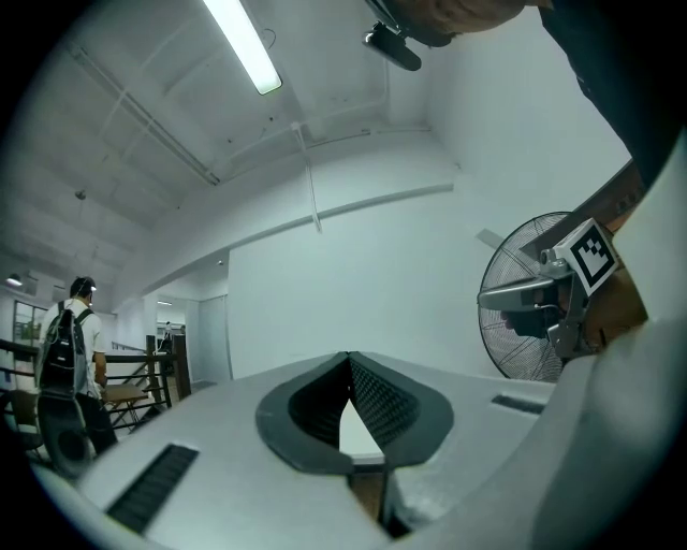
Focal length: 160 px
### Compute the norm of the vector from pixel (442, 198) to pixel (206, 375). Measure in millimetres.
It comes to 6183 mm.

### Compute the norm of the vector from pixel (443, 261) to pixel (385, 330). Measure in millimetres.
It comes to 655 mm.

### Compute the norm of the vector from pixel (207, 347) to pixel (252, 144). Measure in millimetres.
It comes to 4911 mm.

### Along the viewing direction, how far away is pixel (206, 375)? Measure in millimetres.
Looks like 3243 mm.

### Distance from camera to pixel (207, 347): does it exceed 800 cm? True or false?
false

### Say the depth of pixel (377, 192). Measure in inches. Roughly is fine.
Approximately 51 in.

